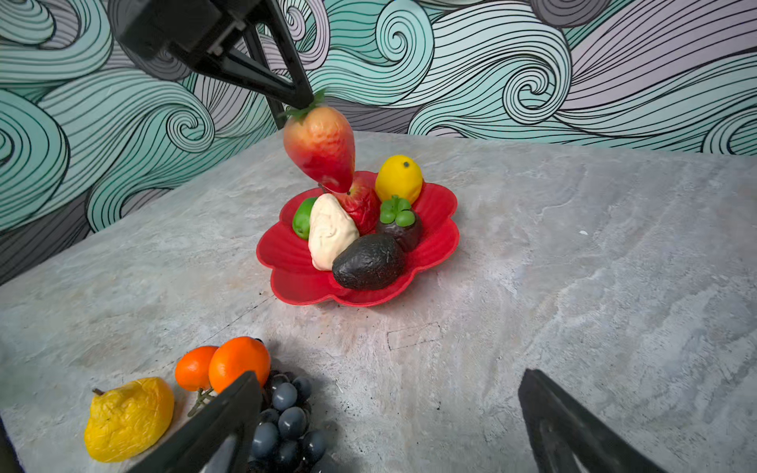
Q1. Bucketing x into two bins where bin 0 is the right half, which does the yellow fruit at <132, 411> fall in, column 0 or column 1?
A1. Column 1

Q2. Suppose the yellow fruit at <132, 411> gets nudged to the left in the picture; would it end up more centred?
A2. No

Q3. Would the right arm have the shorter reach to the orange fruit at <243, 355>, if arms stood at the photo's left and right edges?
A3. No

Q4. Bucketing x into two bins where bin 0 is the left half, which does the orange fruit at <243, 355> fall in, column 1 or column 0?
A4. Column 0

